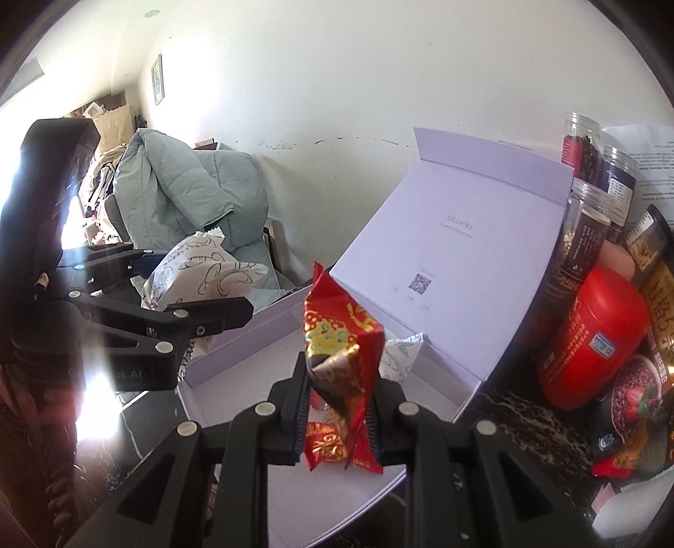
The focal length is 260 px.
Between the spot at (x=147, y=223) and the spot at (x=537, y=393), which is at greater depth?
Answer: The spot at (x=147, y=223).
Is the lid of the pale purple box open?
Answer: Yes, it is open.
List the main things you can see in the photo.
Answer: There are black grippers, red and gold packets, white packets, an open lavender box, a red container, several clear jars and a pale puffy jacket.
how much further is the box floor @ (x=253, y=371) than the white packet @ (x=198, y=269) from the cam
Answer: Around 169 mm.
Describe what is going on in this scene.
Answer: A black gripper holds a shiny red and gold packet over an open pale lavender box on a dark marbled surface, while another black gripper on the left is by a white patterned packet. Jars and other containers stand to the right of the box, and a pale puffy jacket is draped in the background against a white wall.
Estimate depth: the spot at (x=518, y=225).
Answer: Around 228 mm.
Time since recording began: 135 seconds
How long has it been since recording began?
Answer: 135 seconds
